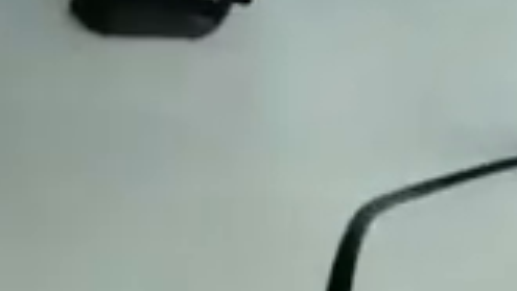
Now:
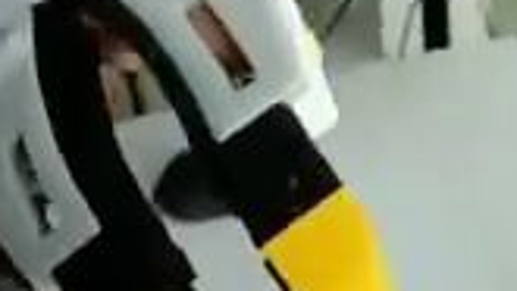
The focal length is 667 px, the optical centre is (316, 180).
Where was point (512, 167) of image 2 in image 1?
[476, 59]
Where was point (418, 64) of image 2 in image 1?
out of view
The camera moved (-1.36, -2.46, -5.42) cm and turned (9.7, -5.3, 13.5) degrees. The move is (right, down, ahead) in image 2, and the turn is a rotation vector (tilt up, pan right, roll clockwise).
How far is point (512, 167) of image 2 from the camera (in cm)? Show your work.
In image 1: (476, 59)
Lens distortion: too large to triangulate
Depth by eye ≈ 47.2 cm
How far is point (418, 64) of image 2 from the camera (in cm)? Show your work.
In image 1: out of view, so can't triangulate
Depth by eye ≈ 61.8 cm
